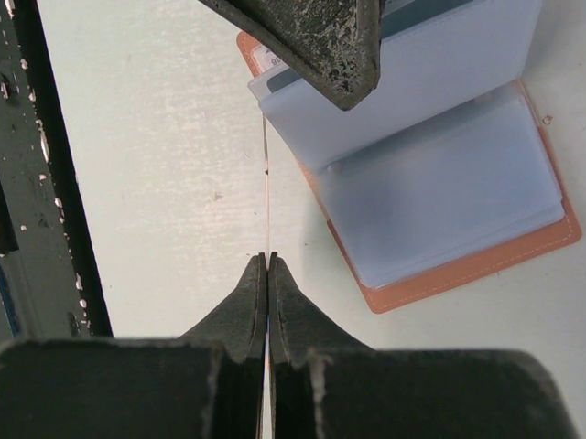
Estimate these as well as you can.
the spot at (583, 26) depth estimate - 0.170 m
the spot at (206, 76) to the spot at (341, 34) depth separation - 0.108 m
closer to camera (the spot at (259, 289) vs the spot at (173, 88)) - the spot at (259, 289)
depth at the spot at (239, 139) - 0.206 m
